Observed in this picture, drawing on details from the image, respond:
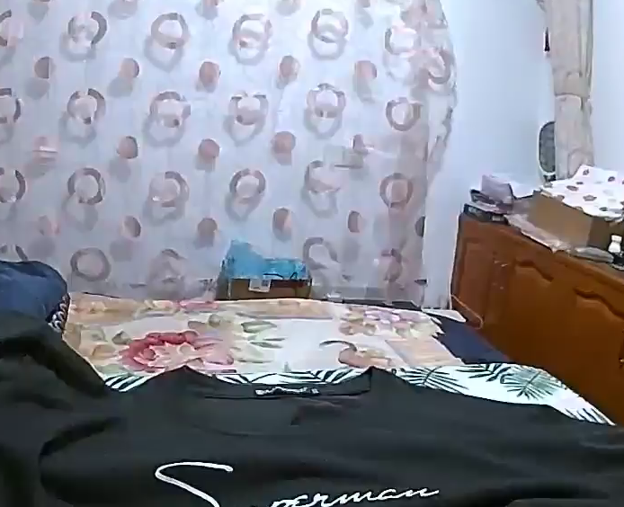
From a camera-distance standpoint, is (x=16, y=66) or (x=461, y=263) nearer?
(x=16, y=66)

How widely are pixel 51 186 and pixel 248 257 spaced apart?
83.0 centimetres

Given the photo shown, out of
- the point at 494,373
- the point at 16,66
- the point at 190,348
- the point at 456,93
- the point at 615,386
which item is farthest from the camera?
the point at 456,93

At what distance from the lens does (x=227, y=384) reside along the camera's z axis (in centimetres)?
47.9

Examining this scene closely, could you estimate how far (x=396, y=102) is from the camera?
7.438 feet

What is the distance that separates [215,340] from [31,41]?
1459 millimetres

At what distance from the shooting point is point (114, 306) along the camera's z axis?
4.712 feet

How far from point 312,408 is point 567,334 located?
1550 millimetres

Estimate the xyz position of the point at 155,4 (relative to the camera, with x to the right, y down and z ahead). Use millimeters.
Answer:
(-560, -1002, 1970)

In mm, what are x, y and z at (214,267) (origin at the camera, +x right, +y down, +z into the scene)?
(-392, 54, 2229)

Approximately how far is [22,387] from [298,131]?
198.9 centimetres

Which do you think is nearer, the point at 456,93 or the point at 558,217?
the point at 558,217

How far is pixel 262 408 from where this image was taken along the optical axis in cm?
44.4

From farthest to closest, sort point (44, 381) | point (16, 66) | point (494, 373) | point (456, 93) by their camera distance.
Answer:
point (456, 93), point (16, 66), point (494, 373), point (44, 381)

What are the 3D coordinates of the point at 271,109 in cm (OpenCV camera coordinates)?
(-14.7, -57.9, 217.1)

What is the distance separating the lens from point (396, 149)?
90.70 inches

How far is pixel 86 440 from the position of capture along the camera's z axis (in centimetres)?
32.5

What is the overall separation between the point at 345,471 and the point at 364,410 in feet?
0.326

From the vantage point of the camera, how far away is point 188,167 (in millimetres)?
2132

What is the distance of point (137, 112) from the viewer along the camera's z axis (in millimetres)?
2038

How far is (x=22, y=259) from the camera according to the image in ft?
6.591

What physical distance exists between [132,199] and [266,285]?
2.048ft

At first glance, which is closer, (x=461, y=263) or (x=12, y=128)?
(x=12, y=128)
